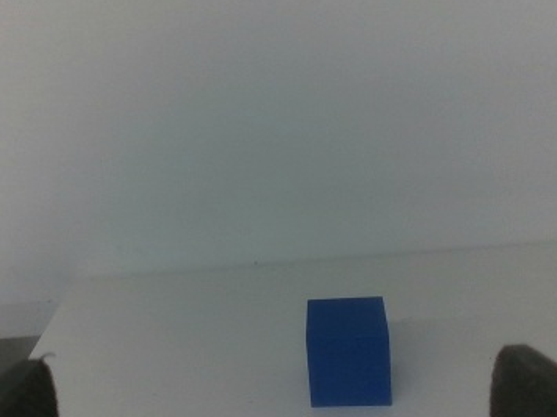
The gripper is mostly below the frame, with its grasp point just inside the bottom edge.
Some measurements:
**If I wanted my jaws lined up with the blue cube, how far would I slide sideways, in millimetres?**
57 mm right

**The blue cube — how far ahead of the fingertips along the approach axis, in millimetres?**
Around 293 mm

